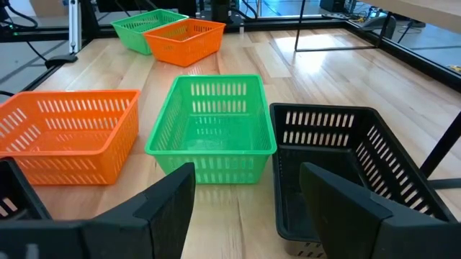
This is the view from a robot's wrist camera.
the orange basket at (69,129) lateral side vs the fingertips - Left.
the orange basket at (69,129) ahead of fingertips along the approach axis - 0.186 m.
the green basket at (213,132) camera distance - 0.305 m.
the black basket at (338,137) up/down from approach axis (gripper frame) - 0.045 m down.
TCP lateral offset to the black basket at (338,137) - 0.113 m to the right.
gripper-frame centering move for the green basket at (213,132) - 0.032 m to the left / 0.054 m down.
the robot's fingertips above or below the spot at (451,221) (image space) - Above.
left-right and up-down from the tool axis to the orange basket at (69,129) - 0.219 m to the left / 0.050 m down.
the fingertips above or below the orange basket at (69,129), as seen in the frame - Below.
